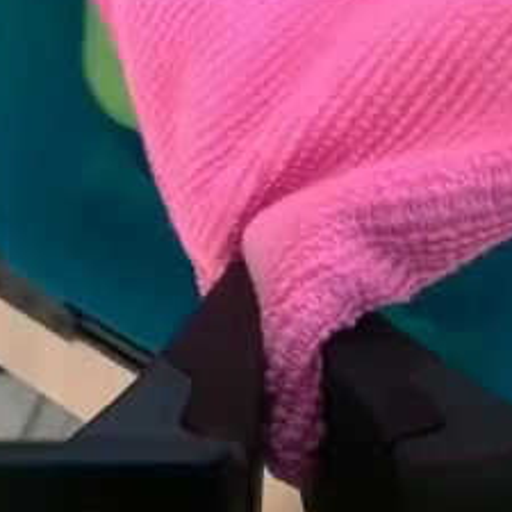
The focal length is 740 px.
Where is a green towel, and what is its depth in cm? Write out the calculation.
Pixel: (108, 92)
Opposite edges: (84, 8), (119, 124)
Apparent size = sqrt((119 - 84)^2 + (124 - 8)^2) = 121 px
Physical size: about 4.3 cm
Depth = focal length * physical size / apparent size = 740 * 4.3 / 121 = 26.3 cm
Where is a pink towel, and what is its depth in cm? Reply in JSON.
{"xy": [294, 296], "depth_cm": 8.5}
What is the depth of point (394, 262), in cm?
9.2
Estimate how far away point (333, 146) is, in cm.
10.5
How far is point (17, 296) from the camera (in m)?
0.377
